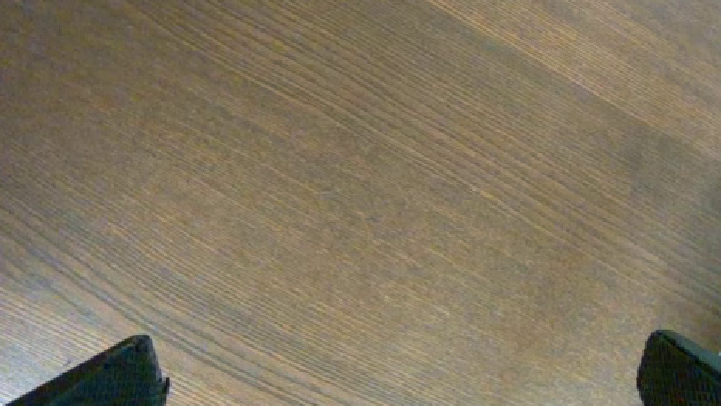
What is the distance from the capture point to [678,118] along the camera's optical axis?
334 mm

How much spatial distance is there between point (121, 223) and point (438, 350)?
0.207 metres

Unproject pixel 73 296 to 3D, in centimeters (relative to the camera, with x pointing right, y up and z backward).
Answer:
(-16.6, -5.4, -31.0)

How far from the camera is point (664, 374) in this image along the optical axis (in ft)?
0.278

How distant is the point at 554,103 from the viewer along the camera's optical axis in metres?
0.332

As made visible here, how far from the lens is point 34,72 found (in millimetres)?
324

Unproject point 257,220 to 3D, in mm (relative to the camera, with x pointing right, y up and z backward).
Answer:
(-63, -11, -318)

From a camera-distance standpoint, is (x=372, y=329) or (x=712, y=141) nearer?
(x=372, y=329)

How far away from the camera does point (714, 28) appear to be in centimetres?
34.3

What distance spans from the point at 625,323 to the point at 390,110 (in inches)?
8.19

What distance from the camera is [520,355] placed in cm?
31.3

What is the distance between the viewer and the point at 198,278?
313 mm

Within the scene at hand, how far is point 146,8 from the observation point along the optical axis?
0.331 m

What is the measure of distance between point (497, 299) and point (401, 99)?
0.144 metres

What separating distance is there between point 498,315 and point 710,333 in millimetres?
148

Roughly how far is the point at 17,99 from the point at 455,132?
27.2 centimetres

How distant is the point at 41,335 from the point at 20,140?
0.116m

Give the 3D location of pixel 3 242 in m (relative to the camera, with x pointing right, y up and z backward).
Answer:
(-0.207, -0.023, -0.312)

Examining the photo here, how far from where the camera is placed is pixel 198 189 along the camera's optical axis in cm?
31.9
